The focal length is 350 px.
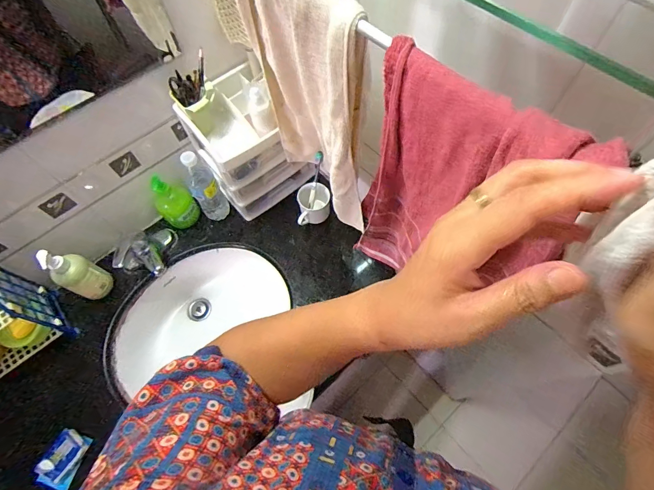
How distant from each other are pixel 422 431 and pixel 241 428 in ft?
4.18

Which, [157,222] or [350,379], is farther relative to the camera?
[350,379]

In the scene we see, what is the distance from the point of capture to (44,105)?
3.709ft

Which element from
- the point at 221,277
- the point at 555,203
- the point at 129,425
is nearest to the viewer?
the point at 555,203

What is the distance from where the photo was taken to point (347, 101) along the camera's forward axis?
16.77 inches

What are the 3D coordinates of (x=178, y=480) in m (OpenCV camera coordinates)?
(-0.099, 0.156, 0.235)

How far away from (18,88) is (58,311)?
74.1cm

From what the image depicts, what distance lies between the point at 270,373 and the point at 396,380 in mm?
1226

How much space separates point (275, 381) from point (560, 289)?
0.809ft

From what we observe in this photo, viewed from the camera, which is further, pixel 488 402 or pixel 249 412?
pixel 488 402

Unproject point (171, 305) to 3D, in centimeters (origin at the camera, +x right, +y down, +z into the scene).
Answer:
(-41.7, 16.3, 95.0)

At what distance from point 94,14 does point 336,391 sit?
6.724 ft

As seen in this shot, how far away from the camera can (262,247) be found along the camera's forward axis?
0.93 meters

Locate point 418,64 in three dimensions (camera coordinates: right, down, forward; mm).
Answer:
(80, -160, 313)

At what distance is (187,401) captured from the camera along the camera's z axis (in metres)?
0.30

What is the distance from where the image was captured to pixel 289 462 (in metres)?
0.27

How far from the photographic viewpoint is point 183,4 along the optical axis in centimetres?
62.4

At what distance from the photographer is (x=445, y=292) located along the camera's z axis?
191mm

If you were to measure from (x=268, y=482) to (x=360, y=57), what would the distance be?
1.343 feet

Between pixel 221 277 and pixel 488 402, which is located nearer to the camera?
pixel 221 277

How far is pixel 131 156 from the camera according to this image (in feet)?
2.51

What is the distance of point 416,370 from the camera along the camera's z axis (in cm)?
142.0

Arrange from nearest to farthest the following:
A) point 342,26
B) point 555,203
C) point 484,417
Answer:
1. point 555,203
2. point 342,26
3. point 484,417
